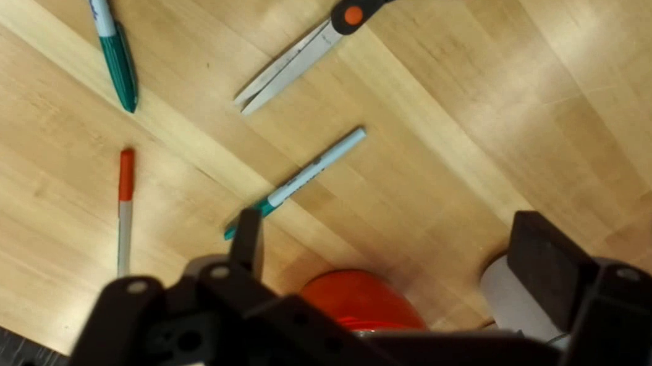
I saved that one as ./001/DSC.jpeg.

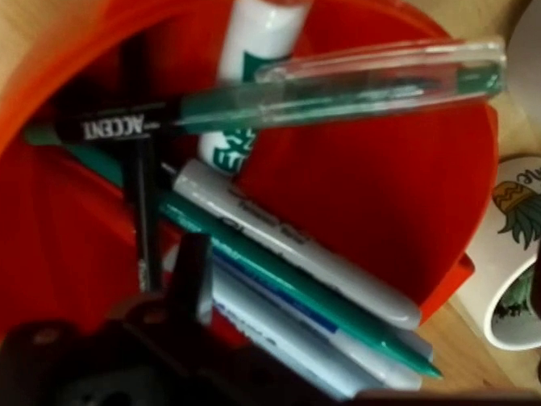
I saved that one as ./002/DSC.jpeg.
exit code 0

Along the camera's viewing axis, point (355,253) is 20.0 centimetres out.
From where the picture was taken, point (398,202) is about 19.3 centimetres away.
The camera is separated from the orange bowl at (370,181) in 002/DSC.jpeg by 20.0 centimetres.
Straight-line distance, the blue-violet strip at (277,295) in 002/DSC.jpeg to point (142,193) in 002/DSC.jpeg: 4.8 centimetres.
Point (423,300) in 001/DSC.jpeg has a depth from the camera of 43.8 centimetres.
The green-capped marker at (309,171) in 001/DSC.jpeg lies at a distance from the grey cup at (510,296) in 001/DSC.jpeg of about 19.7 centimetres.
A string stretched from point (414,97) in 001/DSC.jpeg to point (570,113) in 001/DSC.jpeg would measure 12.0 centimetres.
